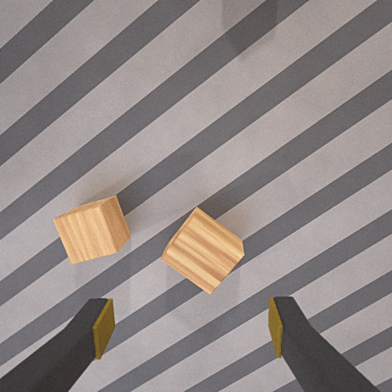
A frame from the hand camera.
Judging by eye, the point at 269,335 is 24.0cm from the camera.
Judging by eye, the cube seen at 93,229 is 19.9cm from the camera.
Judging by eye, the block seen at 204,251 is 19.9cm from the camera.
Judging by eye, the point at 250,18 is 19.3cm from the camera.
Judging by eye, the point at 374,15 is 18.7cm from the camera.
Judging by eye, the point at 369,6 is 18.6cm from the camera.
